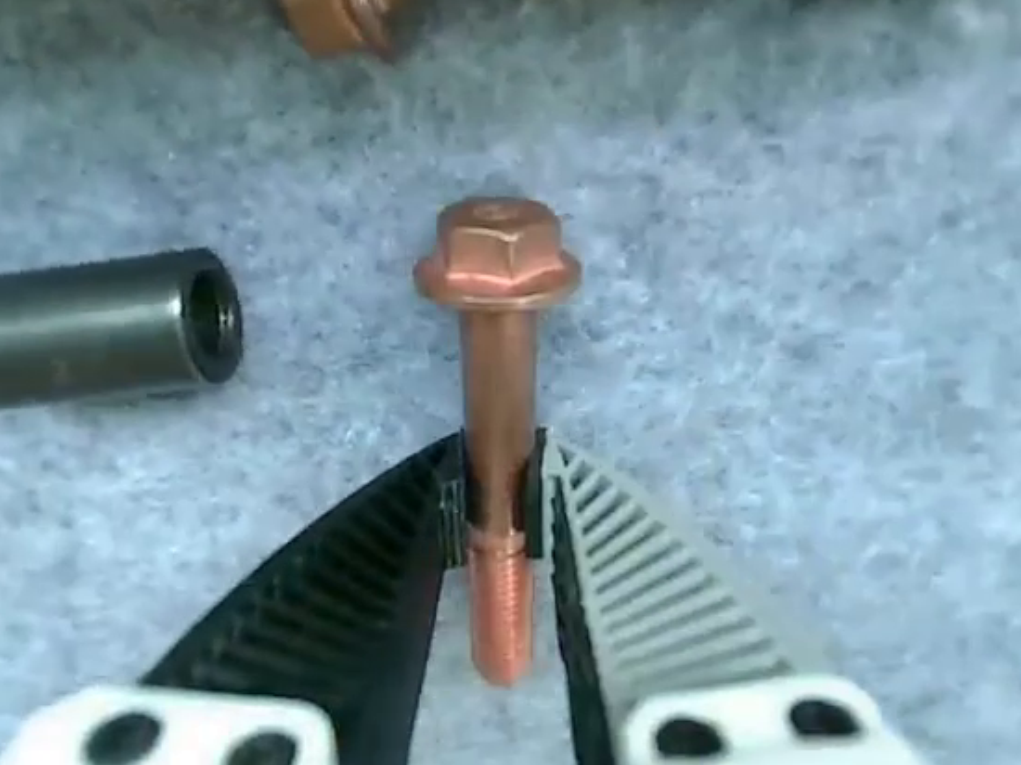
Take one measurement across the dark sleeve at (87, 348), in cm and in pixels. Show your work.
Physical size ≈ 1.7 cm
Endpoints: (76, 265), (94, 398)
Size in pixels = √((94 - 76)² + (398 - 265)²) = 134 px
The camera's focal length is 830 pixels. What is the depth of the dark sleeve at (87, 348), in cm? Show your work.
Depth = focal length × physical size / size in pixels = 830 × 1.7 / 134 = 10.5 cm
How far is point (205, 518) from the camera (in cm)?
13.0
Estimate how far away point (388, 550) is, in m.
0.10
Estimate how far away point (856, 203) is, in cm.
10.8
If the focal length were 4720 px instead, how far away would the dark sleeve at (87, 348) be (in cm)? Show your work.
Depth = focal length × physical size / size in pixels = 4720 × 1.7 / 134 = 59.9 cm
